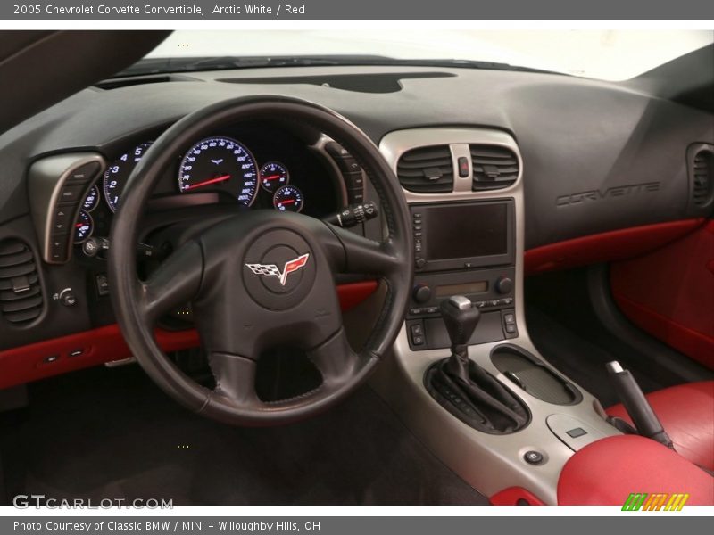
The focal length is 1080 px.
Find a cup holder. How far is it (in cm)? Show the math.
Location: (534, 375)
Edges: (492, 350), (579, 402)
Apparent size = √((579 − 492)² + (402 − 350)²) = 101 px
Actual size ≈ 15.6 cm
Distance = focal length × actual size ÷ apparent size = 1080 × 15.6 ÷ 101 = 166.8 cm
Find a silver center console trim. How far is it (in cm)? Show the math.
Location: (412, 366)
Edges: (434, 128), (506, 487)
Apparent size = √((506 − 434)² + (487 − 128)²) = 366 px
Actual size ≈ 53.2 cm
Distance = focal length × actual size ÷ apparent size = 1080 × 53.2 ÷ 366 = 157.0 cm
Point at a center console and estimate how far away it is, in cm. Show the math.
Location: (501, 342)
Edges: (436, 128), (514, 503)
Apparent size = √((514 − 436)² + (503 − 128)²) = 383 px
Actual size ≈ 58.5 cm
Distance = focal length × actual size ÷ apparent size = 1080 × 58.5 ÷ 383 = 165.0 cm
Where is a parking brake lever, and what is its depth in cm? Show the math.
Location: (637, 405)
Edges: (609, 362), (671, 448)
Apparent size = √((671 − 609)² + (448 − 362)²) = 106 px
Actual size ≈ 14.2 cm
Distance = focal length × actual size ÷ apparent size = 1080 × 14.2 ÷ 106 = 144.7 cm
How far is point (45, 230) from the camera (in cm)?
132.8
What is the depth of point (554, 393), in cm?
162.1
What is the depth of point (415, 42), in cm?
200.8
